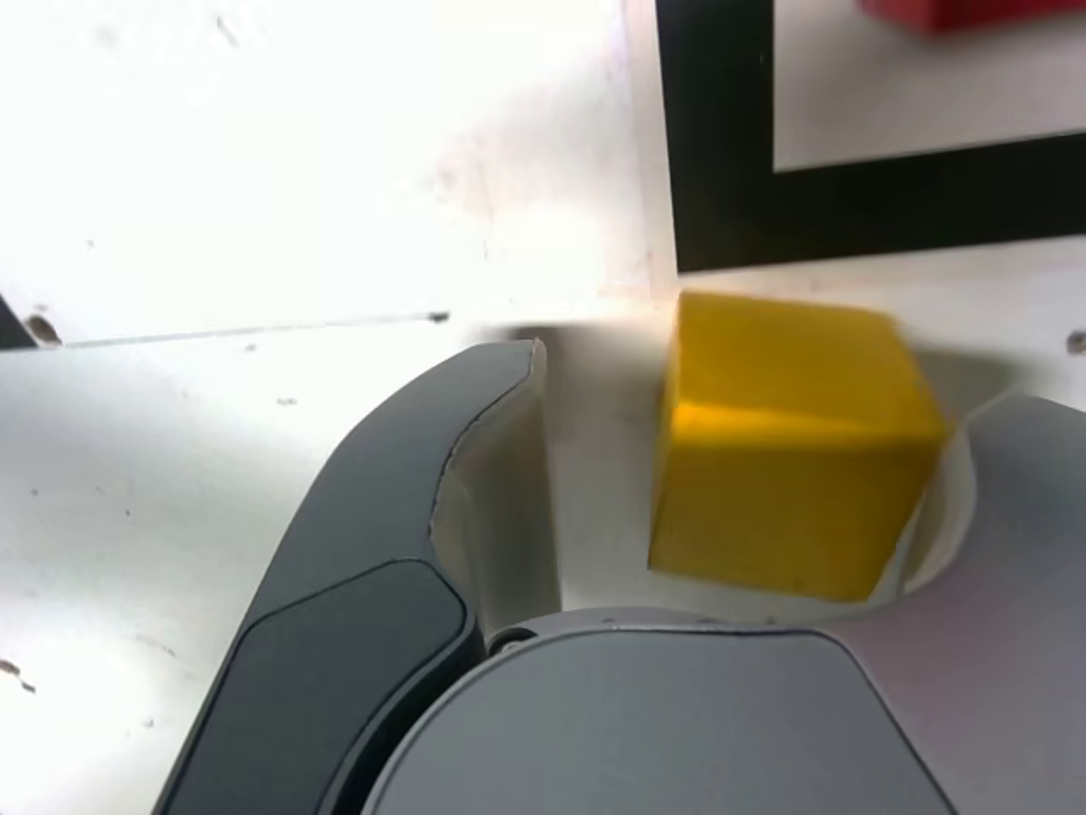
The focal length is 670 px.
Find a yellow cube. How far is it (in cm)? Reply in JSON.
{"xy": [805, 428], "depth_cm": 10.0}
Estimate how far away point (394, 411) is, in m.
0.101
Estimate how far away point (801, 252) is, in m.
0.123
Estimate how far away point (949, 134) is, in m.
0.108
